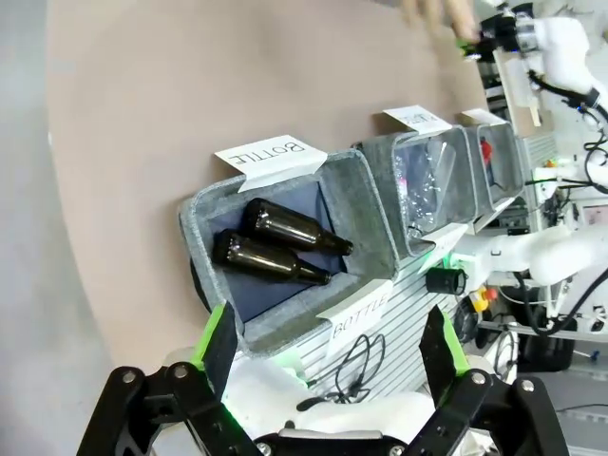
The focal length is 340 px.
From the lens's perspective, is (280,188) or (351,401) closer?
(280,188)

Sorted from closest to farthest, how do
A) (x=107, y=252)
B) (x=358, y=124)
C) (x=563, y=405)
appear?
(x=107, y=252)
(x=358, y=124)
(x=563, y=405)

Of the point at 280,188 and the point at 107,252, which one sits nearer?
the point at 107,252

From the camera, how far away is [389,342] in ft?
3.09

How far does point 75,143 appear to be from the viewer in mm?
357

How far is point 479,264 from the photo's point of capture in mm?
1041

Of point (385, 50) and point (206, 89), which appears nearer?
point (206, 89)

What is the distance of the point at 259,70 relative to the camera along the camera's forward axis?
52.6 cm

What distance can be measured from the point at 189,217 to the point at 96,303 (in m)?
0.17

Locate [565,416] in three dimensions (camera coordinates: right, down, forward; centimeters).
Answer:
(249.3, 168.0, 238.1)

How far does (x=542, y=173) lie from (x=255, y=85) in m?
2.25

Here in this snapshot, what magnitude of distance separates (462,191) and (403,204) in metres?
0.25

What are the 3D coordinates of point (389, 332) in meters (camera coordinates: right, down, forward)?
(0.223, 0.249, 0.941)

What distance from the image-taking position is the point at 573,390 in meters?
2.63

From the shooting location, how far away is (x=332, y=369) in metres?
0.80

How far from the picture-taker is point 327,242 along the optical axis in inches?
21.99

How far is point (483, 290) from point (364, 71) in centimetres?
92.1

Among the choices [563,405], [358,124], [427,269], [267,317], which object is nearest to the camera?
[267,317]

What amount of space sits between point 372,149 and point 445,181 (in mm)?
269

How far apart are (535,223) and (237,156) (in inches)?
88.50

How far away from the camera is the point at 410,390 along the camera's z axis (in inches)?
39.71

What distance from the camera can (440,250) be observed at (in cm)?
70.6

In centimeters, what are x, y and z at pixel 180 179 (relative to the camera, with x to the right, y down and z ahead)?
(-18.1, -9.1, 44.5)
